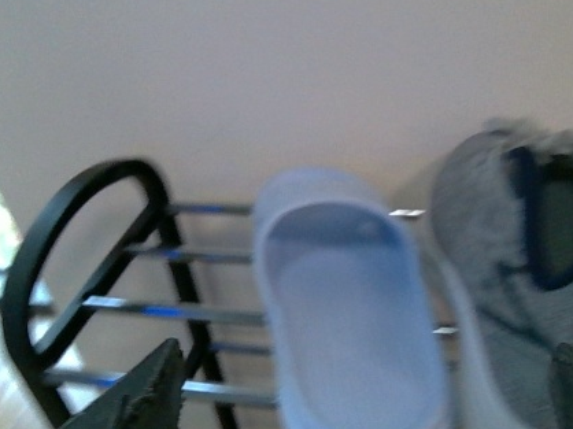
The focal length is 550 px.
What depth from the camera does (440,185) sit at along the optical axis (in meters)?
0.35

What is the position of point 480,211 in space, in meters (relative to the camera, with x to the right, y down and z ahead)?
(0.098, -0.001, 0.270)

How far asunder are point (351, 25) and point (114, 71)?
0.639 ft

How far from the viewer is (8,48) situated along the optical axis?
0.46m

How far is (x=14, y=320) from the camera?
31.1 centimetres

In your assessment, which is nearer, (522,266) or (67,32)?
(522,266)

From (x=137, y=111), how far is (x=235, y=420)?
411 millimetres

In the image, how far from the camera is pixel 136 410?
7.8 centimetres

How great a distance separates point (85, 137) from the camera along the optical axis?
1.607ft

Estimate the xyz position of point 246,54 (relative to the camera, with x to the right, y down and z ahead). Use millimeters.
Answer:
(-30, -121, 419)

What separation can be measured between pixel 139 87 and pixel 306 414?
0.31 meters

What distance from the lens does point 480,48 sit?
0.38 metres

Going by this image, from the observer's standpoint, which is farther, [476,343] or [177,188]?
[177,188]

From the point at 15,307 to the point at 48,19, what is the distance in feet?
0.80

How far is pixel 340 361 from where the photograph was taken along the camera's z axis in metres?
0.27

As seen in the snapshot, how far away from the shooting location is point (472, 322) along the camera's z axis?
0.24m

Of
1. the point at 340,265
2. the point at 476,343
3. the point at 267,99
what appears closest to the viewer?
the point at 476,343

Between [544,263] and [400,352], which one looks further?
[400,352]

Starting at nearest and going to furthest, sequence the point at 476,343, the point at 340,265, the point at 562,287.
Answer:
the point at 562,287 < the point at 476,343 < the point at 340,265

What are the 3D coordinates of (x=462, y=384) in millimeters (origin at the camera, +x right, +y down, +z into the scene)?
(81, 78, 243)

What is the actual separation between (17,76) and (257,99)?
207mm

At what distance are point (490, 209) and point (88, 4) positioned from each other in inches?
13.26

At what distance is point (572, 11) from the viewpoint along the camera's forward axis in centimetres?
35.3
